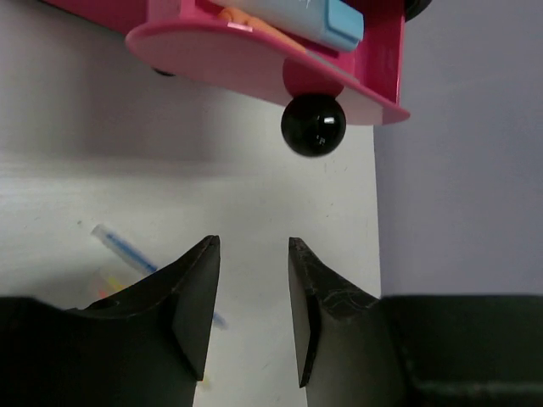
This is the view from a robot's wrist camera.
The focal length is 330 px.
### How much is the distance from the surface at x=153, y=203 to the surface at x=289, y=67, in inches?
About 6.9 in, straight-line.

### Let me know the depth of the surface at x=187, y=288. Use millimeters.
About 91 mm.

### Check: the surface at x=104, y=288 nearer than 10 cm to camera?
No

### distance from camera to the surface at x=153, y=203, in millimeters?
The depth is 255 mm.

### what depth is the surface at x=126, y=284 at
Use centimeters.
Close to 23.7 cm.

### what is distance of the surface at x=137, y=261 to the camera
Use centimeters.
It's roughly 24.2 cm from the lens.

